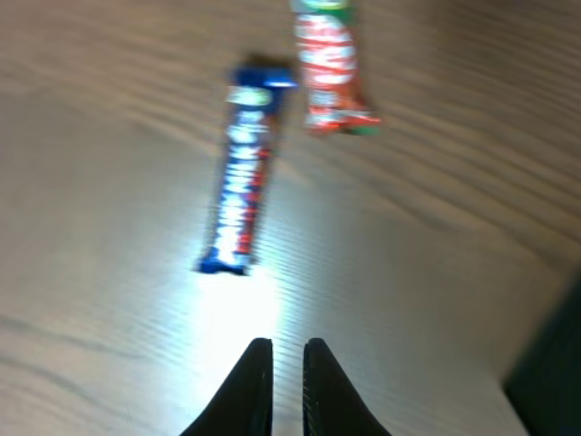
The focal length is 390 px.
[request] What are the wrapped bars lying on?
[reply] A wood-grain surface
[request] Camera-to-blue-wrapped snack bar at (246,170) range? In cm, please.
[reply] 26.0 cm
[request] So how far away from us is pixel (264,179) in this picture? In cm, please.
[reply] 27.0 cm
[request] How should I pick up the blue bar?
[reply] Grip it gently across its narrow width so the wrapper and contents aren't crushed.
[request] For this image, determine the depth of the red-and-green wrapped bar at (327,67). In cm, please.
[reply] 24.8 cm
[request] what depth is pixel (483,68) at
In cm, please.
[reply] 24.4 cm
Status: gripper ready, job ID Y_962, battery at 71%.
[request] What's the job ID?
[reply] Y_962
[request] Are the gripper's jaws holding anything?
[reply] No, they're empty
